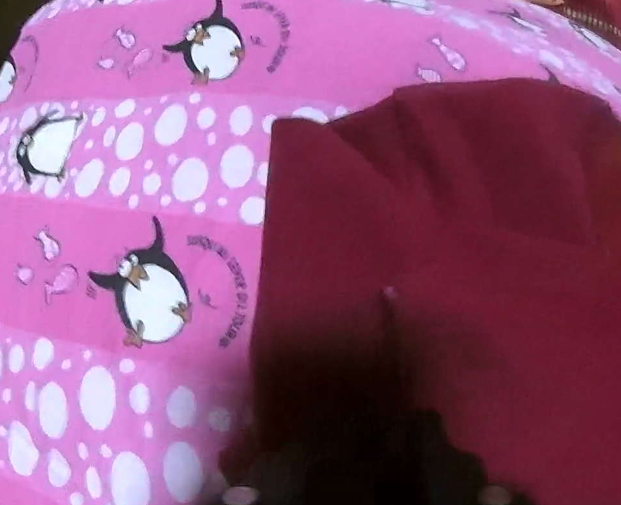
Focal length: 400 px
- What's the distance to point x=505, y=303 from the camera position?
- approximately 0.117 meters
- Where along the depth axis is point x=227, y=329, counting from the camera?
- approximately 0.157 meters
- Estimate how far from the lens point x=580, y=36 is.
- approximately 0.273 meters
- In this picture, how far from the camera is point x=555, y=277?
- approximately 0.134 meters
- Depth to point x=538, y=112, please.
- approximately 0.157 meters
- Less than 0.4 meters from the camera: is that where point x=583, y=123 is?
- yep
